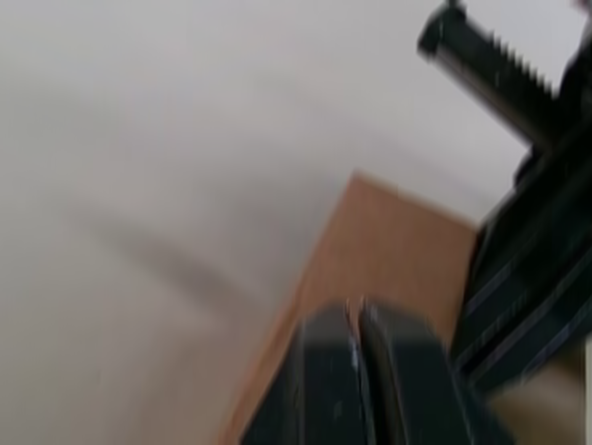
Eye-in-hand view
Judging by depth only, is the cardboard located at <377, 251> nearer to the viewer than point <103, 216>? yes
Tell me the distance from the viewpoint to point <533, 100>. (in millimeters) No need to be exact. 163
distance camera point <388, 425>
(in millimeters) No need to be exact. 64
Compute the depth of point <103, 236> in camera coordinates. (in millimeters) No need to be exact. 202
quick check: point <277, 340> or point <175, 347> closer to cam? point <277, 340>
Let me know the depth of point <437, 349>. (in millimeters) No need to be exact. 72
